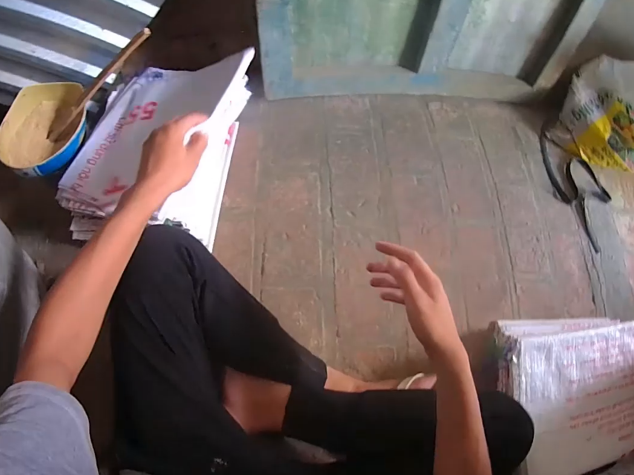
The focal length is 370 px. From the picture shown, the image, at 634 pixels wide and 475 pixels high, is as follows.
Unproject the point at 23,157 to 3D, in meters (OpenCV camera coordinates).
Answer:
(-0.594, -0.190, 0.573)

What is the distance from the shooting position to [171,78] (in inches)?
27.01

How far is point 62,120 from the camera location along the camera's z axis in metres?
0.616

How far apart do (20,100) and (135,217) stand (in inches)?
21.09

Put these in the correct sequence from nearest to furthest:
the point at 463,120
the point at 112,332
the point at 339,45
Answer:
the point at 112,332 → the point at 339,45 → the point at 463,120

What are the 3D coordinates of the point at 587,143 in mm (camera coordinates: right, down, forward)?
(723, -279, 780)

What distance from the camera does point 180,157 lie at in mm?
437

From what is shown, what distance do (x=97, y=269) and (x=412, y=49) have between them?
754 mm

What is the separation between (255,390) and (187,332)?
0.442 feet

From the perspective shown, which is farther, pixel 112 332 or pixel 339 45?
pixel 339 45

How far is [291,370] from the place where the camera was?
20.42 inches

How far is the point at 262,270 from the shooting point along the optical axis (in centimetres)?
67.9

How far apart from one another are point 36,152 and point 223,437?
66.7cm

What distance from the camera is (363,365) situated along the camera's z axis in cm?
62.4

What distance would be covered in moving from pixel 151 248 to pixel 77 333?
16.8 cm

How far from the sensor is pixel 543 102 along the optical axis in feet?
2.863

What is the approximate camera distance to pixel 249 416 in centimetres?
46.3

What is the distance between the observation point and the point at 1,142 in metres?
0.558

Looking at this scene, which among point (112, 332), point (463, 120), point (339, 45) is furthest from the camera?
point (463, 120)

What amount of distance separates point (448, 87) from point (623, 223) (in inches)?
23.70

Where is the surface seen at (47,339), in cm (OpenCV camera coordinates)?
(-25.0, 8.7, 26.8)
